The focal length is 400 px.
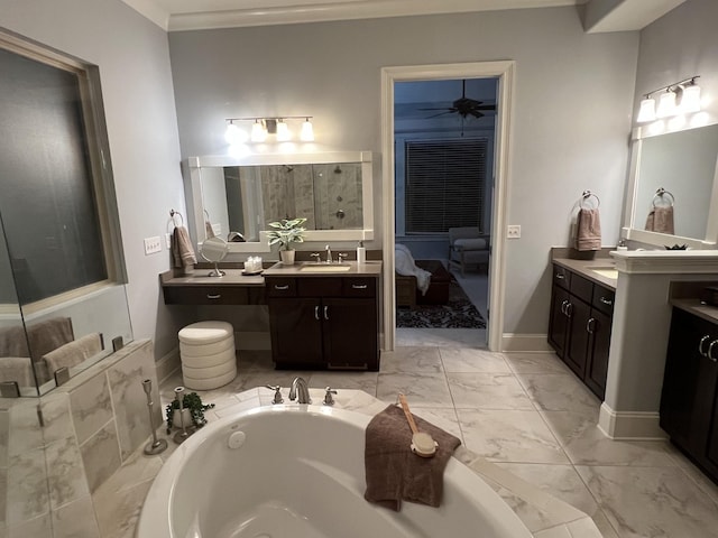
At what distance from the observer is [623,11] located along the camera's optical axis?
8.90 feet

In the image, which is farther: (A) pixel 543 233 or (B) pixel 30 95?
(A) pixel 543 233

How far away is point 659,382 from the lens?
2.26 meters

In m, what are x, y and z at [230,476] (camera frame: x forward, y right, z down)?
(1.88, -0.61, 0.99)

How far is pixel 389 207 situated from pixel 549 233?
1.38 m

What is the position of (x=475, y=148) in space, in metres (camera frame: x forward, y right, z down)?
(7.31, 2.15, -2.23)

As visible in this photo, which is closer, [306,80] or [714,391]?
[714,391]

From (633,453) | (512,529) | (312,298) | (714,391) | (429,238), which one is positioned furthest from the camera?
(429,238)

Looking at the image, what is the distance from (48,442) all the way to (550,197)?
11.7 ft

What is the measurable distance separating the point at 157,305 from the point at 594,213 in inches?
143

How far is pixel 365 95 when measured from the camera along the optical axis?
10.8 feet

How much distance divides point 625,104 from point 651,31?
500 millimetres

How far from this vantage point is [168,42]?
11.0 feet

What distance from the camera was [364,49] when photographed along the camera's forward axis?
322cm

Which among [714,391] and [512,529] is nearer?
[512,529]

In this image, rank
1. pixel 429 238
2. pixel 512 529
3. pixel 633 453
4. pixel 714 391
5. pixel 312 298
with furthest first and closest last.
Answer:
1. pixel 429 238
2. pixel 312 298
3. pixel 633 453
4. pixel 714 391
5. pixel 512 529

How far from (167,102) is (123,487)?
9.70 feet

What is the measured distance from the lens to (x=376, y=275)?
10.1 ft

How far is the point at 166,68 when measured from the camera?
10.9 ft

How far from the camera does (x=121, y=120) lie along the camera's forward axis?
2.75 m

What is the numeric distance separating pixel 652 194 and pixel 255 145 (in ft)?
10.5

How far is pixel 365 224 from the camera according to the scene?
11.5ft

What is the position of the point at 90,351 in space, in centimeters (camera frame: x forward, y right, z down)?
(180, -122, 38)
